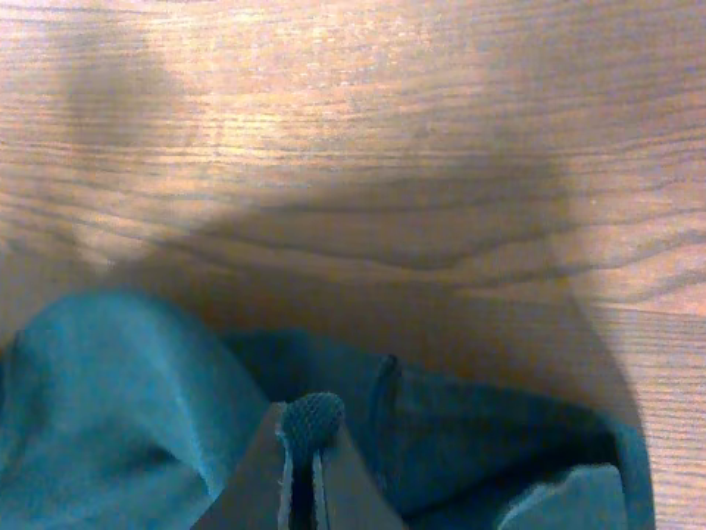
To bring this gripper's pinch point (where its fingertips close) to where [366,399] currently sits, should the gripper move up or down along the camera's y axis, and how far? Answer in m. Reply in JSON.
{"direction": "down", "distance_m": 0.049}

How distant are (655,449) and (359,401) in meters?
0.166

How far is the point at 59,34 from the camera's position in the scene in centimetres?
35.7

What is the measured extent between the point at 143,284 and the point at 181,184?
0.079 metres

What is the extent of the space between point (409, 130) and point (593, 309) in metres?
0.154

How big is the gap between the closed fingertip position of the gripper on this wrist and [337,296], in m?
0.221

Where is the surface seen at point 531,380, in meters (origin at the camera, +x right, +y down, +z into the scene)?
(0.105, 0.069, 0.295)

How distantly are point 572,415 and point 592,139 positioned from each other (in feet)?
0.530

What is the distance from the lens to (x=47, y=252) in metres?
0.353

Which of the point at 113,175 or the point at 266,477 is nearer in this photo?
the point at 266,477

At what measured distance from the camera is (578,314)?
0.292 metres

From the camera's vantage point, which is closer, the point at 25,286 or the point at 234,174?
the point at 234,174

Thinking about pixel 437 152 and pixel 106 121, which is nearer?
pixel 437 152

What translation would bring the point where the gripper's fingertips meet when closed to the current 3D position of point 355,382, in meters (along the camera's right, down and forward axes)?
(0.011, 0.039, 0.208)

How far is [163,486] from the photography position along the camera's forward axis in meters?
0.298

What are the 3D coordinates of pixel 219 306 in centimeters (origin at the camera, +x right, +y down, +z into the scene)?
(-9.4, 2.9, 32.9)

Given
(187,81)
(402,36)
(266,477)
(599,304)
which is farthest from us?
(187,81)

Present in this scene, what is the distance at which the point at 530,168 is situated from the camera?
29.9cm

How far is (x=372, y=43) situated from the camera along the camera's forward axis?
1.039ft

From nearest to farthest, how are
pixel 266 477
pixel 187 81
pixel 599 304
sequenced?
pixel 266 477 < pixel 599 304 < pixel 187 81

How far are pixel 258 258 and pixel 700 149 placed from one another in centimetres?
26.8

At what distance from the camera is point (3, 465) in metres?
0.298

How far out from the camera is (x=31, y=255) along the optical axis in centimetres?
35.5

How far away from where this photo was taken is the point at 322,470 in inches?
2.60

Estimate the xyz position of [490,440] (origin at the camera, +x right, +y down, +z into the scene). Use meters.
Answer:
(0.080, 0.104, 0.291)

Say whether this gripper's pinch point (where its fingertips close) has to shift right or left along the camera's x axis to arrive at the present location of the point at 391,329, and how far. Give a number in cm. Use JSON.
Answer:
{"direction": "right", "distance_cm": 3.4}

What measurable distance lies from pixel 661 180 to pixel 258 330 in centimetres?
25.9
